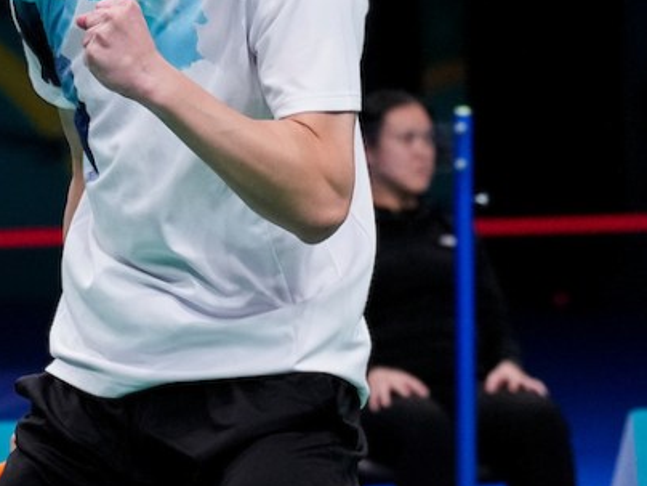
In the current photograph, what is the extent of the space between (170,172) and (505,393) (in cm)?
588

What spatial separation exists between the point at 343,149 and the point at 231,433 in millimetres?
455

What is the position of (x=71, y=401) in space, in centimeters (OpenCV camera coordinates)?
(-31, 20, 588)

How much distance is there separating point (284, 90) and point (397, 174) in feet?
20.7

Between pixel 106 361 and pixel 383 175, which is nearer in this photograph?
pixel 106 361

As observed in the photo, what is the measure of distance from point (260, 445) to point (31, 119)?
840 inches

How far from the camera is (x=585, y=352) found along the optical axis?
24.6 meters

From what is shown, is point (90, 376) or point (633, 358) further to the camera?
point (633, 358)

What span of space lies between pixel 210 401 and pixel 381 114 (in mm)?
6055

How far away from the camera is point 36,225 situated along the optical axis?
26824mm

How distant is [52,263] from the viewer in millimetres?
27893

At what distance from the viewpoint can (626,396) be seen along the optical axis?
21.3m

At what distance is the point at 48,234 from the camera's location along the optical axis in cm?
1511

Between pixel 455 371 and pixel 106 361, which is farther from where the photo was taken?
pixel 455 371

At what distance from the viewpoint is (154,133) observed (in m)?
5.64

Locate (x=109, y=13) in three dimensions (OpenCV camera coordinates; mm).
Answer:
(-228, -245, 5049)

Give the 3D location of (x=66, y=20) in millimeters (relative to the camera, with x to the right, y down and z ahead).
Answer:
(-321, -278, 5906)

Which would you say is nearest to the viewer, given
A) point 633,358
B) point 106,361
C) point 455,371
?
point 106,361

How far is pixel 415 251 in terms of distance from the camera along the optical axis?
466 inches

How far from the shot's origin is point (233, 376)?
18.6 ft

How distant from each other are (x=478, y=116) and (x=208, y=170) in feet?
74.8

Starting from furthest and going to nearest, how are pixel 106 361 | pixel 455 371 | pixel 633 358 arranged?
pixel 633 358 → pixel 455 371 → pixel 106 361

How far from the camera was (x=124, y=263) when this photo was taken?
18.9 ft
